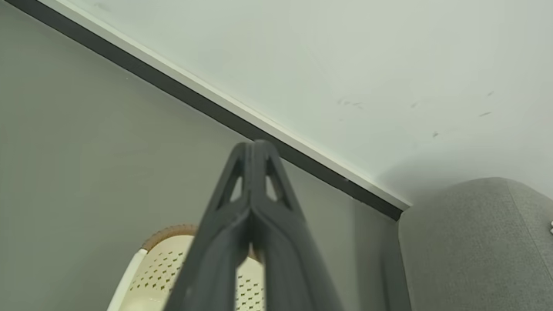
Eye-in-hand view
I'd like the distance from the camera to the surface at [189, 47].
Its depth is about 67.7 centimeters.
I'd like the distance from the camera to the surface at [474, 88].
Its depth is about 70.4 centimeters.
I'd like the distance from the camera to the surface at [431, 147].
Its depth is about 80.3 centimeters.
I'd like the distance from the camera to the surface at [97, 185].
Its depth is about 55.4 centimeters.
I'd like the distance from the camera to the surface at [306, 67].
Its depth is about 69.4 centimeters.
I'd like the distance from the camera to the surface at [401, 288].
Its depth is about 70.6 centimeters.
